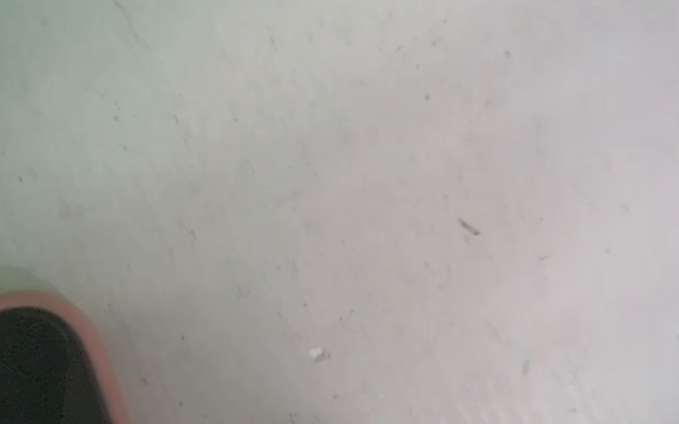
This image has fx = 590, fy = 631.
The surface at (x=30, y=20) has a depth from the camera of 10 centimetres.
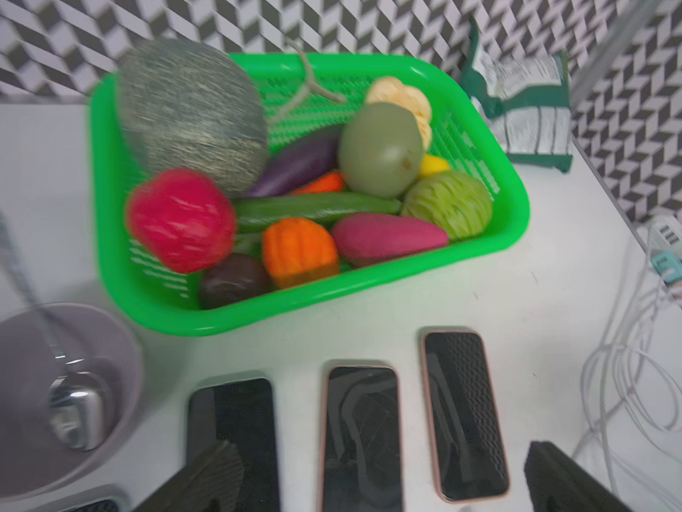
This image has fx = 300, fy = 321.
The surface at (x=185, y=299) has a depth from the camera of 25 centimetres.
